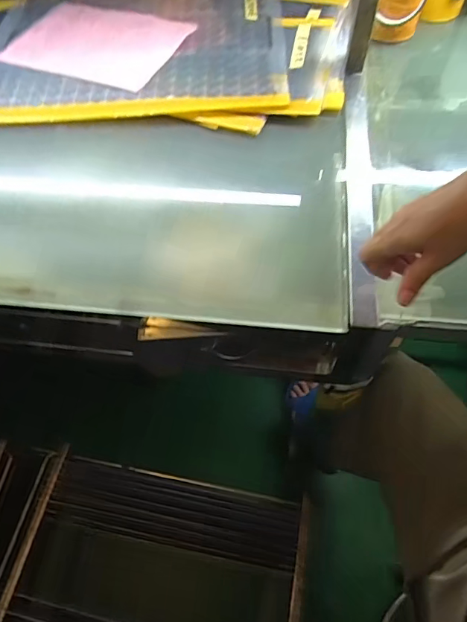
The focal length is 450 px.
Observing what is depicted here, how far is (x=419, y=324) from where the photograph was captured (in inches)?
20.16

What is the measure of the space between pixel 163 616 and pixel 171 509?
0.939 ft

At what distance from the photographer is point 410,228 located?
0.41 meters

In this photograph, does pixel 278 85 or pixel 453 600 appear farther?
pixel 278 85

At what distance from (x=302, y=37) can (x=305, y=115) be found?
19.9 cm

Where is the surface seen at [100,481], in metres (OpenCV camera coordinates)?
(-0.255, 0.327, 0.829)

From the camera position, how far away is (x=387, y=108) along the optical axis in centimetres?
71.6

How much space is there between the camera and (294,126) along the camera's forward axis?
72.0 cm

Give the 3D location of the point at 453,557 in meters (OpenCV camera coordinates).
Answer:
(0.220, 0.250, 0.451)

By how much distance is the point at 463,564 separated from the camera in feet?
1.46

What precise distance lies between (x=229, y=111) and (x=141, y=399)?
639mm

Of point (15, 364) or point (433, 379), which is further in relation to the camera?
point (15, 364)

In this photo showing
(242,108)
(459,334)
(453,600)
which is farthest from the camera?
(242,108)

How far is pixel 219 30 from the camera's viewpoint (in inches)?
31.14

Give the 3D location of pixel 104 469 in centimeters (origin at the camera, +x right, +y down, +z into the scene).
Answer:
(-25.9, 32.0, 87.0)

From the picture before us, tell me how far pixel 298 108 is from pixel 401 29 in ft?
0.96

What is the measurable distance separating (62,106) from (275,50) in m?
0.36

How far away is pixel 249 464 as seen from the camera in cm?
104.9

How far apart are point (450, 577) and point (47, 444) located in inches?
32.17

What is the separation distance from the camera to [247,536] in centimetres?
77.5

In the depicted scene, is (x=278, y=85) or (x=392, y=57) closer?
(x=278, y=85)

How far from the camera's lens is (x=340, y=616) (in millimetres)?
897

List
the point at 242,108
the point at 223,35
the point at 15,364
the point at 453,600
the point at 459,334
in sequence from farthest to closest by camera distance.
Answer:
the point at 15,364 → the point at 223,35 → the point at 242,108 → the point at 459,334 → the point at 453,600
